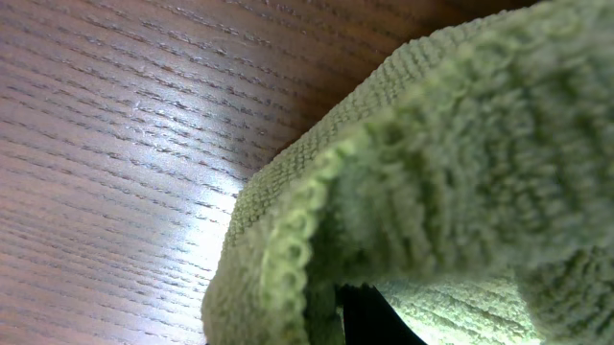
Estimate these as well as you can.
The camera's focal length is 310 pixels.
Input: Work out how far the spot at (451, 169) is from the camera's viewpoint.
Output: The depth is 7 cm.
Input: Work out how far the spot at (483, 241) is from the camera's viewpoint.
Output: The depth is 8 cm.
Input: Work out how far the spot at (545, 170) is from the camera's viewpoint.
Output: The depth is 7 cm.
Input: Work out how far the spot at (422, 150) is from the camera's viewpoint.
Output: The depth is 7 cm.
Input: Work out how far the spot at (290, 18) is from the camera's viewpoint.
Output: The depth is 6 cm.
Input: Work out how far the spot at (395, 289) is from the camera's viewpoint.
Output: The depth is 9 cm.
